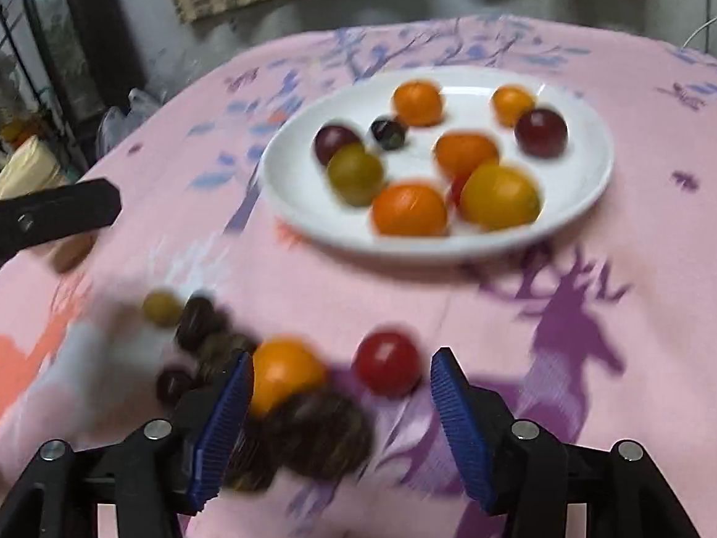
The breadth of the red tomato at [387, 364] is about three centimetres.
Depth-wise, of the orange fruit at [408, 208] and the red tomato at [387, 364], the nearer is the red tomato.
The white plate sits twenty-one centimetres from the camera.
